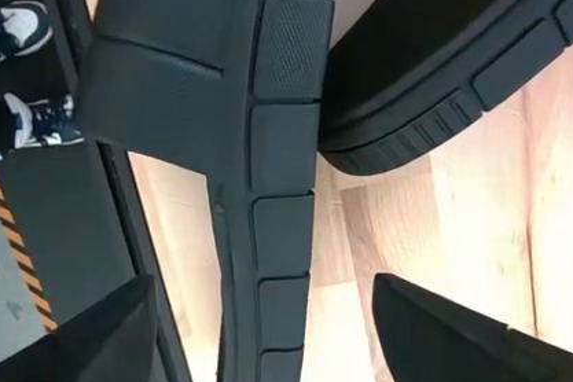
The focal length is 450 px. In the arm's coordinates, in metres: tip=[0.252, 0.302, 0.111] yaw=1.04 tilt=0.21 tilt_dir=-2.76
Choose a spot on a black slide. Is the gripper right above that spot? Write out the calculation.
Black slide: at (461, 32)
Where the gripper would land: (282, 259)
Error right in the image ≈ 0.046 m
Error up in the image ≈ 0.063 m
Image right, in the arm's axes = (cos(yaw), sin(yaw)) = (cos(1.04), sin(1.04)) = (0.506, 0.862)
Image up, in the arm's axes = (-sin(yaw), cos(yaw)) = (-0.862, 0.506)
Move = error right × image right + error up × image up = 0.046 × (0.506, 0.862) + 0.063 × (-0.862, 0.506) = (-0.031, 0.072) m
Target = tip + move = (0.252, 0.302) + (-0.031, 0.072) = (0.221, 0.374) m
Distance to move = √((-0.031)² + 0.072²) = 0.078 m
Lined up (within 0.02 m)? 0.078 ≥ 0.02, so no
